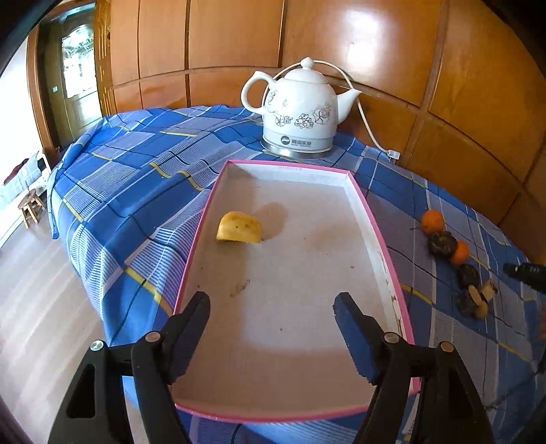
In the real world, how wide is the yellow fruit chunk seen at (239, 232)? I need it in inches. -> 1.7 in.
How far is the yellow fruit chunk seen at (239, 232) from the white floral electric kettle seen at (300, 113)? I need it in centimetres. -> 24.8 cm.
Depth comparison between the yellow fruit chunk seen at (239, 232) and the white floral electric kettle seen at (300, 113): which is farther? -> The white floral electric kettle.
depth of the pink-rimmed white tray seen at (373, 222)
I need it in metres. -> 0.219 m.
